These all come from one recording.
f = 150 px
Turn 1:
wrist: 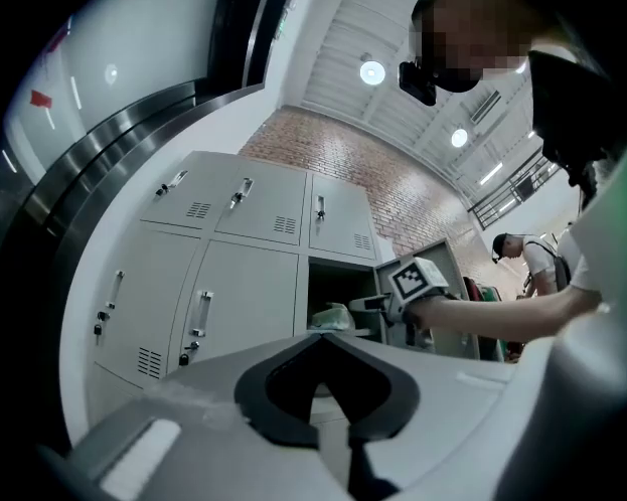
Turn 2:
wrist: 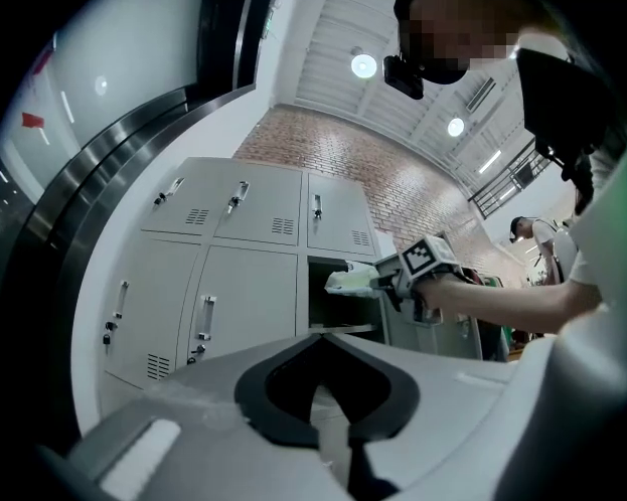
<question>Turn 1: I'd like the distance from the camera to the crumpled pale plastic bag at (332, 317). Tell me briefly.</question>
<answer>Approximately 18.1 inches.</answer>
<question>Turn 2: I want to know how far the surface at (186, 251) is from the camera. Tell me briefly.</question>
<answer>Maybe 14.6 inches.</answer>
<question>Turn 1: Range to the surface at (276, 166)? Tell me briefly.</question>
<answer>Looks like 25.5 inches.</answer>
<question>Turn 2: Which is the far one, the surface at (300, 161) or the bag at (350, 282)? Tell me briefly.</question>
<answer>The surface at (300, 161) is further away.</answer>
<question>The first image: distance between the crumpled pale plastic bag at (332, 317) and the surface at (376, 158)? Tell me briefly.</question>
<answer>Somewhere around 104.7 inches.</answer>
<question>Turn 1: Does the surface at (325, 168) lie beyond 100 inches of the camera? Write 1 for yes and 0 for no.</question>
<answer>0</answer>
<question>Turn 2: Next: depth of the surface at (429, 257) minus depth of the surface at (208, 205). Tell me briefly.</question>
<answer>Depth difference is -9.2 inches.</answer>
